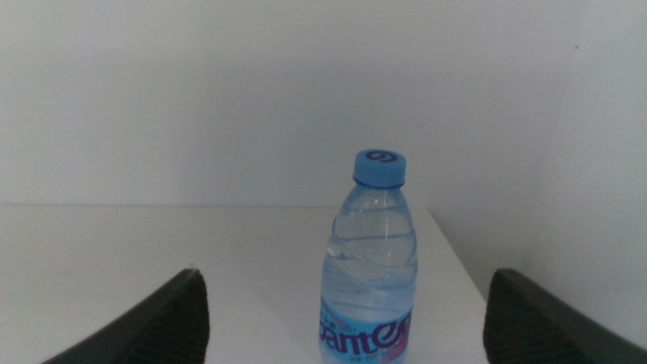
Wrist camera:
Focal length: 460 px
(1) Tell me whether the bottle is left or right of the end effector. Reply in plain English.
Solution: In the photo, the bottle is found to the right of the gripper.
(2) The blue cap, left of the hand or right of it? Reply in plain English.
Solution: For alignment with the blue cap, the direction of travel is right.
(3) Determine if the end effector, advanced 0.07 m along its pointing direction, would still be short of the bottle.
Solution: Yes.
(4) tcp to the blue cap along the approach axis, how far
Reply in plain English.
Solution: The fingertips would come level with the blue cap after a forward move of 0.166 m.
